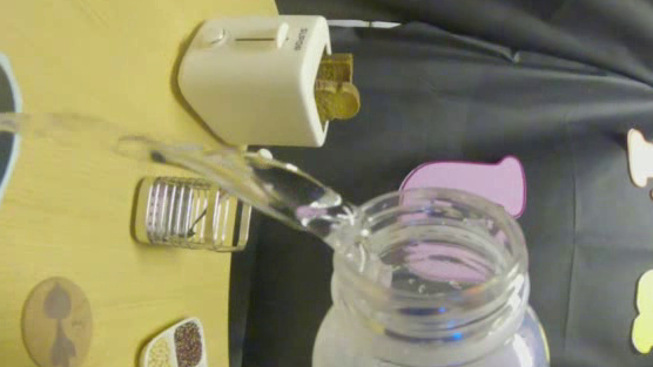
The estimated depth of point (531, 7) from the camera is 794 millimeters.
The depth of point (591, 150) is 825 millimeters.
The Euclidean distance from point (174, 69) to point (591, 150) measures 945 millimeters.
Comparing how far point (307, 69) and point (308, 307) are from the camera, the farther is point (308, 307).
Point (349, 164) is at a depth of 896 millimeters.
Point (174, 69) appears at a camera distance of 425 millimeters.
